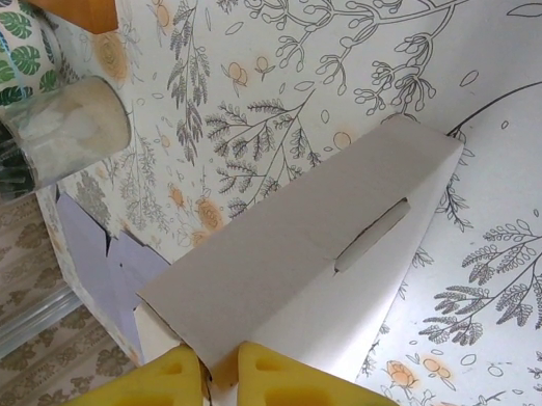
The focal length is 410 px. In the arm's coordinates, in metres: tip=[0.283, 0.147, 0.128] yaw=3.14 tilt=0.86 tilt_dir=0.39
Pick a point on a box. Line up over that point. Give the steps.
Box: at (296, 266)
Where the gripper would land: (288, 306)
Error right in the image ≈ -0.002 m
Error up in the image ≈ 0.009 m
Image right, in the arm's axes = (cos(yaw), sin(yaw)) = (cos(3.14), sin(3.14)) = (-1.000, 0.002)
Image up, in the arm's axes = (-sin(yaw), cos(yaw)) = (-0.002, -1.000)
Move = error right · image right + error up · image up = -0.002 · (-1.000, 0.002) + 0.009 · (-0.002, -1.000) = (0.002, -0.009) m
Goal = tip + move = (0.283, 0.147) + (0.002, -0.009) = (0.285, 0.138) m
Distance to move = √(0.002² + (-0.009)²) = 0.009 m
Lined up before moving (within 0.02 m)? 0.009 < 0.02, so yes
